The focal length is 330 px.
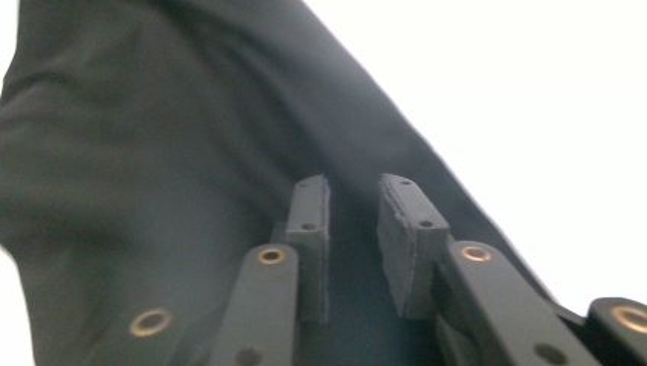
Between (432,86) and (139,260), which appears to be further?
(432,86)

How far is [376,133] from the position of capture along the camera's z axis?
0.535ft

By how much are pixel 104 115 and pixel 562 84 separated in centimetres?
24.8

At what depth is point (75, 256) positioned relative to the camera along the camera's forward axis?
142mm

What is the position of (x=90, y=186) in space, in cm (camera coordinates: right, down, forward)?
(-11.7, 0.2, 16.6)

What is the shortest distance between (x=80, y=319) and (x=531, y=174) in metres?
0.19

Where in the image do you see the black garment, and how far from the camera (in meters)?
[153, 153], 0.176 meters

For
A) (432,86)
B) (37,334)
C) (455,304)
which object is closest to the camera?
(455,304)

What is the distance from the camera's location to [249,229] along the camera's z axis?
14.4 cm

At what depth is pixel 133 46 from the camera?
0.678 ft

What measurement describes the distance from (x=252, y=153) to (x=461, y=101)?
0.11 metres

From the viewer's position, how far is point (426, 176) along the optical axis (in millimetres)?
143

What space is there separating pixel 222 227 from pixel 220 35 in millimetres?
125

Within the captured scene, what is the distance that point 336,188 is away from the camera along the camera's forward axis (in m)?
0.15

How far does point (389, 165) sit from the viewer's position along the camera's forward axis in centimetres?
15.0

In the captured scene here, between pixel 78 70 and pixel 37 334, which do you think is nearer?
pixel 37 334

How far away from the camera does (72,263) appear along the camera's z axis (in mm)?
139

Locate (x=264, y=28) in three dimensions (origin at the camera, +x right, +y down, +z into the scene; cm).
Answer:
(-3.5, -9.3, 19.9)
